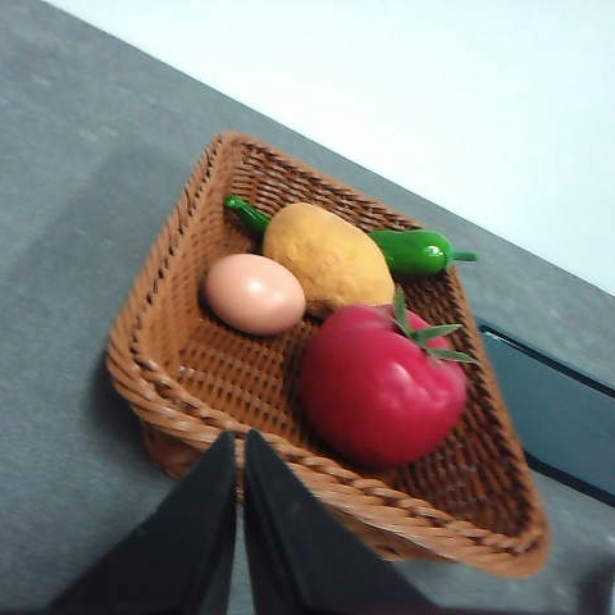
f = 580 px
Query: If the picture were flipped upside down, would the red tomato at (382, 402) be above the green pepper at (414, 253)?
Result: yes
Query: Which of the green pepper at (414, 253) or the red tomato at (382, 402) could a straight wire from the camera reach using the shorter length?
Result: the red tomato
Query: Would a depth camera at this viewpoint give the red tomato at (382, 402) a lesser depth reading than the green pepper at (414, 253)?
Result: yes
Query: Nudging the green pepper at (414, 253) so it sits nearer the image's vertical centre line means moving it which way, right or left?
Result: left
